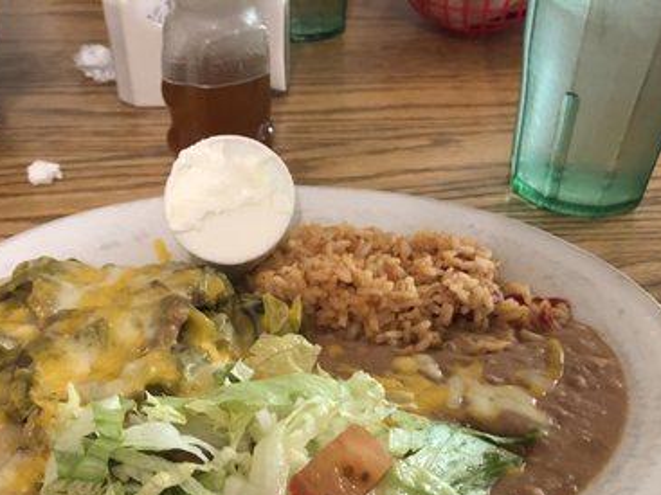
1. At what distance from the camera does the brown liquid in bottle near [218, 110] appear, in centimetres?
Roughly 63.3 cm.
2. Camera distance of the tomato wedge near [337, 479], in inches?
16.8 in.
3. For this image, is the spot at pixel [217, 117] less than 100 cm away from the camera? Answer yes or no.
Yes.
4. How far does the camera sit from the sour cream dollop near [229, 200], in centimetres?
The sour cream dollop near [229, 200] sits about 55.3 cm away.
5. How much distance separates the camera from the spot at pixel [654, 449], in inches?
I'd estimate 17.7 in.
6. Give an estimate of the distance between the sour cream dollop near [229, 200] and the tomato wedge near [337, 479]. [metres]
approx 0.165 m
